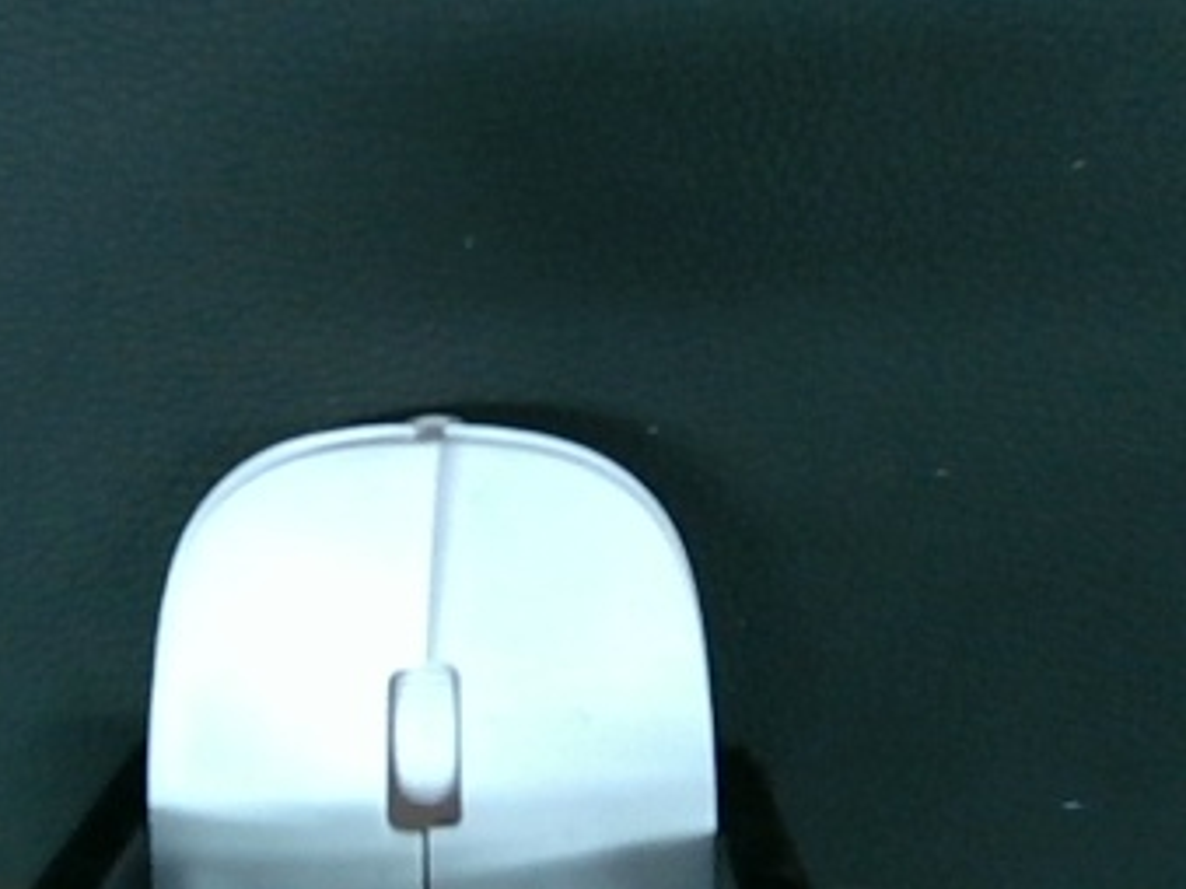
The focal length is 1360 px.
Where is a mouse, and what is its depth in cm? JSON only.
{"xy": [435, 803], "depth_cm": 12.7}
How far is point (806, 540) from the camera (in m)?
0.154
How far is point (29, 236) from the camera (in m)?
0.149
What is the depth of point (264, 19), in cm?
14.5
